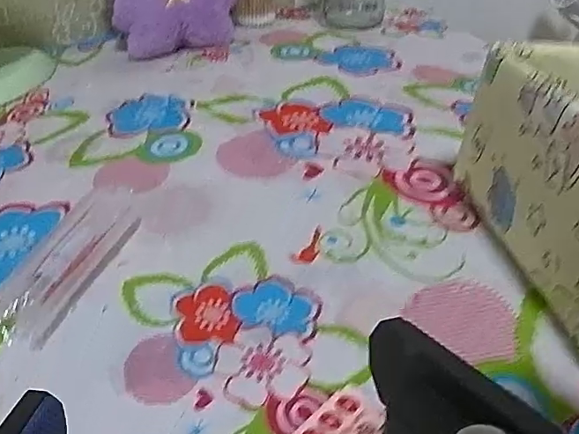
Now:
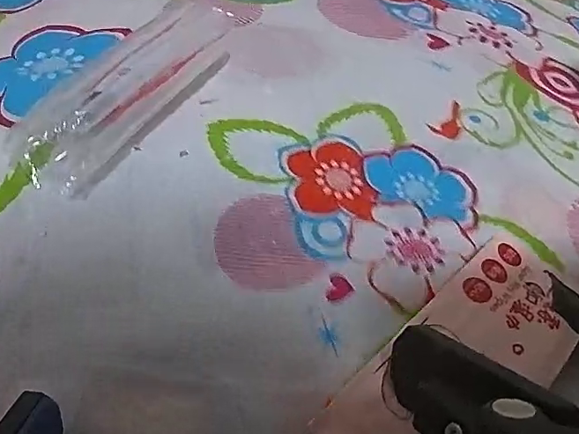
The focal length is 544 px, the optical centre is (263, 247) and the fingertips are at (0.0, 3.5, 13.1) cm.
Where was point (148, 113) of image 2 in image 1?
[76, 283]
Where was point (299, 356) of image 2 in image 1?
out of view
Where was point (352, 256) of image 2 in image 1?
[216, 373]
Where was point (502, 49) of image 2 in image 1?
[374, 161]
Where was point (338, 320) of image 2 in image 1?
[202, 421]
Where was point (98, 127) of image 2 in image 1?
[42, 300]
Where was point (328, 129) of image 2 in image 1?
[209, 274]
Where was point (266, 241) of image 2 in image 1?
[157, 369]
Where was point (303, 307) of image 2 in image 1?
[179, 414]
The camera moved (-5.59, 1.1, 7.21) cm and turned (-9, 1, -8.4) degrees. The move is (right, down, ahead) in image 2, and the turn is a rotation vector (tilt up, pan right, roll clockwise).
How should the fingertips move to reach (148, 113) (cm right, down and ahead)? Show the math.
Match in image 1: (76, 283)
Lens distortion: too large to triangulate
Depth ≈ 18.5 cm
Right of the camera ≈ -4.1 cm
Down from the camera ≈ -4.8 cm
Offset = (right, down, depth) - fingertips = (-4.1, -4.8, 18.5) - (0.0, 3.5, 13.1) = (-4.1, -8.3, 5.4) cm
Would closing now pinch that exact spot? no
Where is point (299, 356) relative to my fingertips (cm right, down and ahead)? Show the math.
Match in image 1: out of view, so can't triangulate
Depth ≈ 13.7 cm
Right of the camera = (x - centre x) * depth / focal length = (299 - 263) * 13.7 / 544 = 0.9 cm
Down from the camera = (y - centre y) * depth / focal length = (356 - 247) * 13.7 / 544 = 2.7 cm
Offset = (right, down, depth) - fingertips = (0.9, 2.7, 13.7) - (0.0, 3.5, 13.1) = (0.9, -0.8, 0.6) cm
Would closing now pinch that exact spot? maybe
